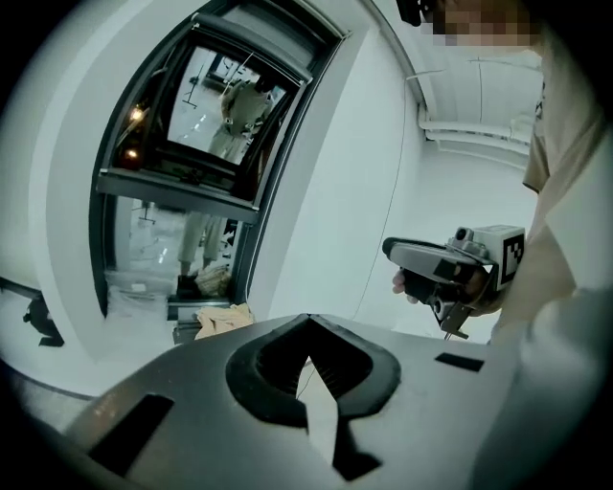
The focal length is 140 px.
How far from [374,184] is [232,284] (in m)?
1.120

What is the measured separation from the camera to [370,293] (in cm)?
124.4

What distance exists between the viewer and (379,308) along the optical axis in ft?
4.269

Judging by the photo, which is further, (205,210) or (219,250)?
(219,250)

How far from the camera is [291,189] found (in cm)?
58.5

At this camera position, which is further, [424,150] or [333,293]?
[424,150]

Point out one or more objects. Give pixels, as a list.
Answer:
- clear plastic bag (135, 292)
- window (211, 134)

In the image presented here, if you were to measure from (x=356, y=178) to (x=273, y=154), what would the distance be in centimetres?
42.5

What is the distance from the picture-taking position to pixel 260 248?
720 mm

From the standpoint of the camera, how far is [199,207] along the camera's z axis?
1.741ft

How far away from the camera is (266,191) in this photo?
0.680 m

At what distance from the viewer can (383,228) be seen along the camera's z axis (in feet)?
3.409

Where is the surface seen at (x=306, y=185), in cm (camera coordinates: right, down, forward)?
(-0.1, -22.0, 51.4)

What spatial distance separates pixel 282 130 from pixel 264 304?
0.850 metres

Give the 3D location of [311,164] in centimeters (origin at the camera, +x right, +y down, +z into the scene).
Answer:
(1.7, -30.7, 51.2)

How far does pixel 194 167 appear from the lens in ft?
2.963

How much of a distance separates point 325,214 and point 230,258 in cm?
79.5
